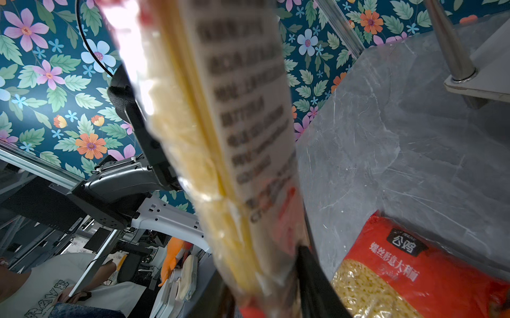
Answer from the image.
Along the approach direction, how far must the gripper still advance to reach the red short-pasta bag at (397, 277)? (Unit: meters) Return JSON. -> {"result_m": 0.078}
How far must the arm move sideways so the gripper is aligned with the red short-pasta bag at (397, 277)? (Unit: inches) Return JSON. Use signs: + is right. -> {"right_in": 6.7}
